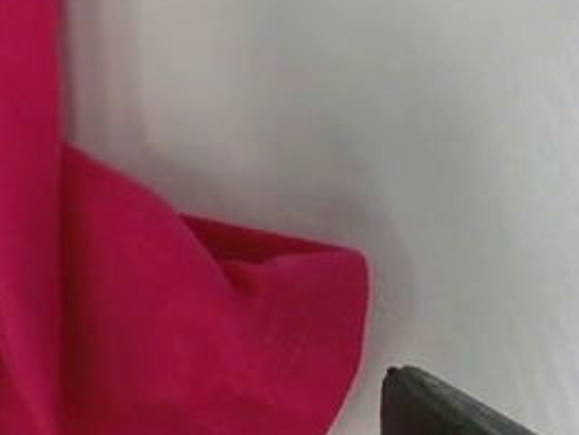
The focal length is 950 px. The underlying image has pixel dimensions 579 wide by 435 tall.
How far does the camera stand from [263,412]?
20.5 centimetres

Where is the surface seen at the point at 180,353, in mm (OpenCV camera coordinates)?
(-24, 30, 207)

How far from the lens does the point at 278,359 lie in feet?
0.667

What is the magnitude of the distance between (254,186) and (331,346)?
0.040 m

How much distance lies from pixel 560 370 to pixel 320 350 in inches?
1.88

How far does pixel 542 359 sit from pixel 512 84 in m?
0.056

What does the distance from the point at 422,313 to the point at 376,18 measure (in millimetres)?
63

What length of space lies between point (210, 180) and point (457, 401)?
101 millimetres

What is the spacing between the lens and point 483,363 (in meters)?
0.204

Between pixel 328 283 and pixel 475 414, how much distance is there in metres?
0.078

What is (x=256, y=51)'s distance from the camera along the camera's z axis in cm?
21.1

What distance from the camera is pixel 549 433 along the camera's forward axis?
20.2 cm

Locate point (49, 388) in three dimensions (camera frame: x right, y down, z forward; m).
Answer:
(-0.052, 0.037, 0.198)

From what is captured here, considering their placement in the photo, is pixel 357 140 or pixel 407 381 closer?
pixel 407 381

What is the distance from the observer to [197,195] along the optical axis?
0.216m

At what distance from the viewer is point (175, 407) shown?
8.08 inches

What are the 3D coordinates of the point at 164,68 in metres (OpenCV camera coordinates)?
(-0.029, -0.034, 0.216)

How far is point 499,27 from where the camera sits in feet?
0.659

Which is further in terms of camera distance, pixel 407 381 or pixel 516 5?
pixel 516 5

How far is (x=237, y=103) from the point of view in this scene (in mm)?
213
